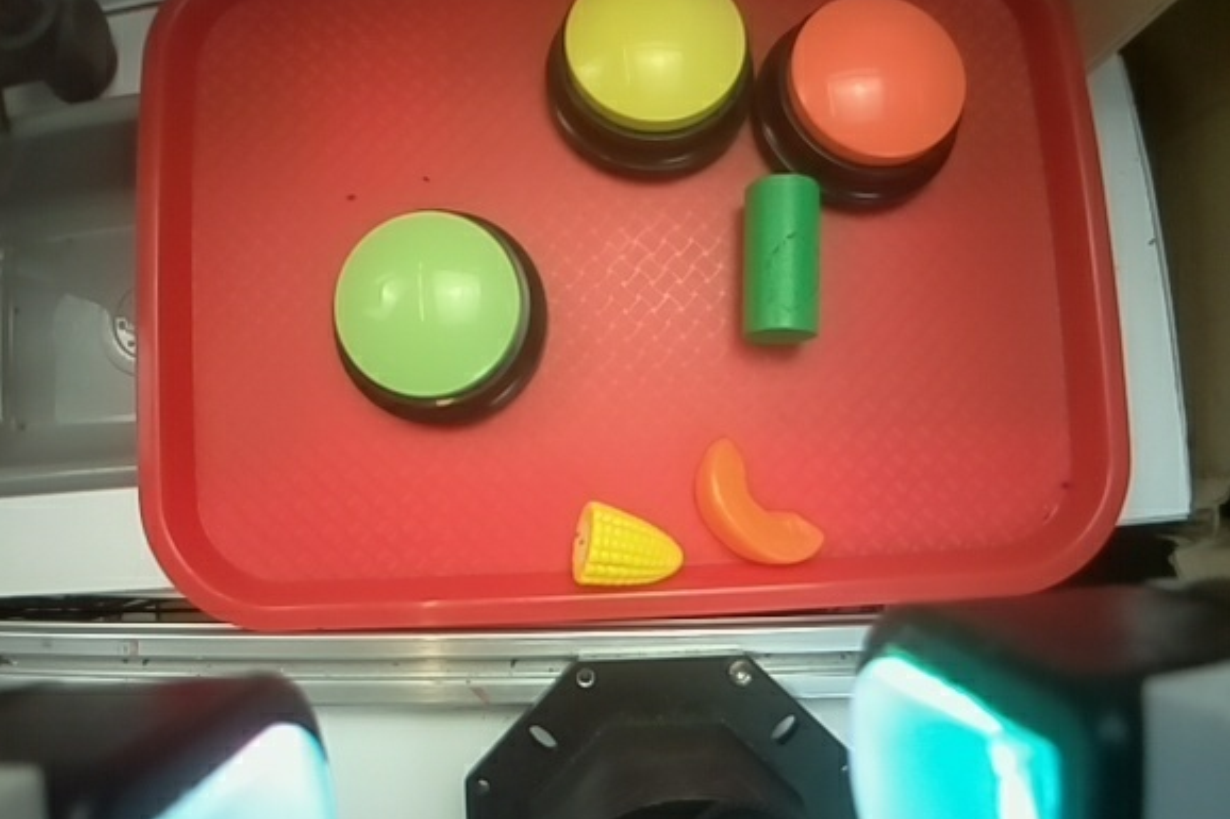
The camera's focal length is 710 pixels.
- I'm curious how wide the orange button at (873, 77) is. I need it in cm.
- 7.3 centimeters
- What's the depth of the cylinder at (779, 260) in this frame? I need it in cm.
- 27.3 centimeters
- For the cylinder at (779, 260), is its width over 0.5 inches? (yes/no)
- Yes
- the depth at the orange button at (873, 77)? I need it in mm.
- 268 millimeters
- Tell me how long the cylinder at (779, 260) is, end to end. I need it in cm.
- 6.7 centimeters
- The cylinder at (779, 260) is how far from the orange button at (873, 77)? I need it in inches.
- 3.2 inches
